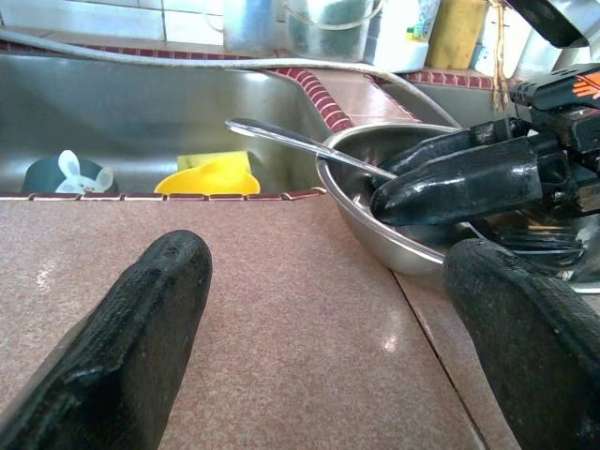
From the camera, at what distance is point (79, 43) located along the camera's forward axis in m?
0.436

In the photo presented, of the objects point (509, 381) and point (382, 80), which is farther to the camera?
point (382, 80)

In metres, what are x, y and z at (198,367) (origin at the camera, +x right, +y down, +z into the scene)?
(-0.031, 0.042, 0.110)

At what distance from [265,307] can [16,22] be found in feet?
1.795

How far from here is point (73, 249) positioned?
0.145 meters

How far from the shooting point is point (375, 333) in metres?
0.128

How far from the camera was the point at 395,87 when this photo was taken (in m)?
0.487

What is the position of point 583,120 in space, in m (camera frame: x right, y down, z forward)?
(0.099, -0.037, 0.133)

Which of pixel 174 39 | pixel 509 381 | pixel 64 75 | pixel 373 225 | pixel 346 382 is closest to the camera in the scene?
pixel 509 381

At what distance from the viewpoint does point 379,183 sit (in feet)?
0.599

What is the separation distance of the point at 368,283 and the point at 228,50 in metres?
0.429

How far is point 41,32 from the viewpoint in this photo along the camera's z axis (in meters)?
0.456

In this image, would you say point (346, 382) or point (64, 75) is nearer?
point (346, 382)

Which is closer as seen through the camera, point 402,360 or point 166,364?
point 166,364

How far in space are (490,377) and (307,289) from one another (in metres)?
0.074

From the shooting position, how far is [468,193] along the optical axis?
0.140 metres

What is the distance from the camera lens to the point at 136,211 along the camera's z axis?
0.171 meters

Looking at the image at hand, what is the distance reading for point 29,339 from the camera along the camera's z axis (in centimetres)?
11.1

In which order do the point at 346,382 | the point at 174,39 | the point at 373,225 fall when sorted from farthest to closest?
the point at 174,39, the point at 373,225, the point at 346,382

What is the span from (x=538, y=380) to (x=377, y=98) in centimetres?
35.0

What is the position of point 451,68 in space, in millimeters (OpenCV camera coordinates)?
(219, -230, 558)

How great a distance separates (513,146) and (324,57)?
35.0cm

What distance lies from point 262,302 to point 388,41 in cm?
43.7
